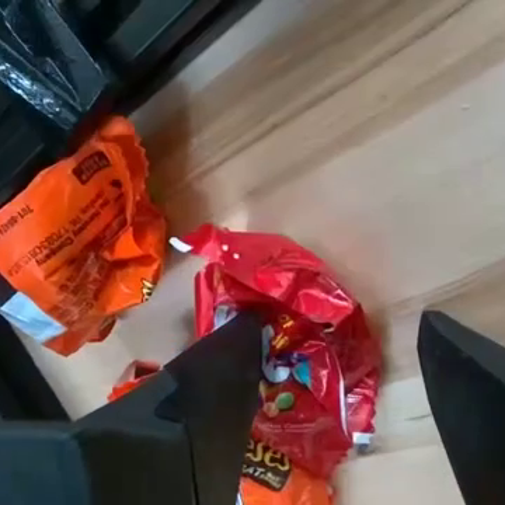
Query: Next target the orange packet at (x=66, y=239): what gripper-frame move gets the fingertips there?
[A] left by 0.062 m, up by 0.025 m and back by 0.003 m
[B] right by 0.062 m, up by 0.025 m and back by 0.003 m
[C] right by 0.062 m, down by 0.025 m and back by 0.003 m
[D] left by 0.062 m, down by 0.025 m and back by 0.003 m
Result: [A]
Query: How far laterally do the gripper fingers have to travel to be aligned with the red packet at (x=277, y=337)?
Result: Left by 0.016 m
